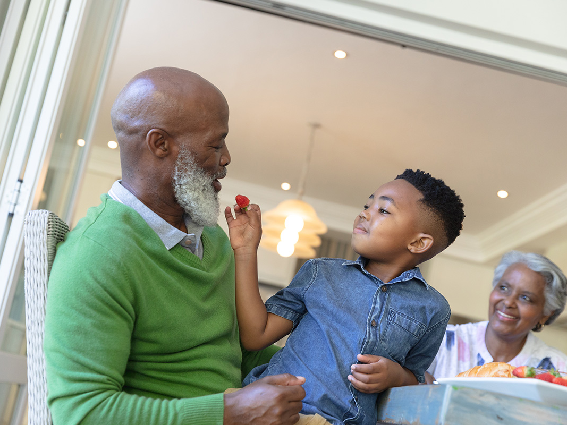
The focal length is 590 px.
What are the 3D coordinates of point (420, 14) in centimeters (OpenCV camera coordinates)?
(48, -70, 207)

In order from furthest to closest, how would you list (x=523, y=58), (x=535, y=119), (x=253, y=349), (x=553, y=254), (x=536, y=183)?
1. (x=553, y=254)
2. (x=536, y=183)
3. (x=535, y=119)
4. (x=523, y=58)
5. (x=253, y=349)

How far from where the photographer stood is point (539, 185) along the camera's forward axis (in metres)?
4.98

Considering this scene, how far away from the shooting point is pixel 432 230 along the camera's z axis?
1.40 metres

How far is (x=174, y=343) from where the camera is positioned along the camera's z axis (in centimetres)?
109

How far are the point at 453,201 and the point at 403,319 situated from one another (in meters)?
0.34

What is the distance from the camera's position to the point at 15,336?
1.65 meters

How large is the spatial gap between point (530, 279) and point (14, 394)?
2007 millimetres

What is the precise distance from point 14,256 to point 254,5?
1.14 meters

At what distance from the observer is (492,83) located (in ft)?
11.9

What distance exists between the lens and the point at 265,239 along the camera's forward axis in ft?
15.0

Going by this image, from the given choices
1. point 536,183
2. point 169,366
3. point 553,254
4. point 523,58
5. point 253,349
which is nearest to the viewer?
point 169,366

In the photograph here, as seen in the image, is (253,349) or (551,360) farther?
(551,360)

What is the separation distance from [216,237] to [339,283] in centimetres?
32

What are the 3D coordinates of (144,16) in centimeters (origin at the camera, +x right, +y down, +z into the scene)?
(-84, -118, 354)

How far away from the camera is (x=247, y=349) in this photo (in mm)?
1328

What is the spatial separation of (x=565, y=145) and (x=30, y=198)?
150 inches

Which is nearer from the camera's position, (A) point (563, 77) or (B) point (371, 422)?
(B) point (371, 422)

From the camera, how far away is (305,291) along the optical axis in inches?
52.4

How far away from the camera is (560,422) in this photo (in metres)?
0.80

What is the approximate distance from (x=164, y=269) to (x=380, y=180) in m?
4.61

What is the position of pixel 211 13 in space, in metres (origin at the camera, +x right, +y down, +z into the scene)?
(-0.41, -1.15, 3.38)

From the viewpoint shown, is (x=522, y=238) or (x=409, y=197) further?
(x=522, y=238)
